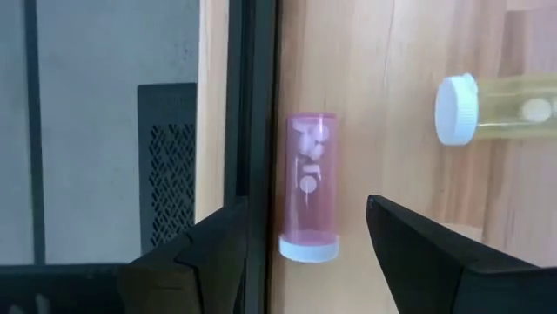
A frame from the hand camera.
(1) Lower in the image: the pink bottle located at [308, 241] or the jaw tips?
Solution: the pink bottle located at [308, 241]
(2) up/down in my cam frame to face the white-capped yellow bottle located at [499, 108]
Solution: up
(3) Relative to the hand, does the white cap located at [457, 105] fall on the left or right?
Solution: right
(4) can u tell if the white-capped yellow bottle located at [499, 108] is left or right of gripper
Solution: right
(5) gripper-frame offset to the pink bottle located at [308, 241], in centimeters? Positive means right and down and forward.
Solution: (0.3, 2.6, 1.5)
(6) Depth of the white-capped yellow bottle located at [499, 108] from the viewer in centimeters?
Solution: 11.8
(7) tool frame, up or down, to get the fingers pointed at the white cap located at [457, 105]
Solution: up
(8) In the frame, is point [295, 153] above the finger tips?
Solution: yes
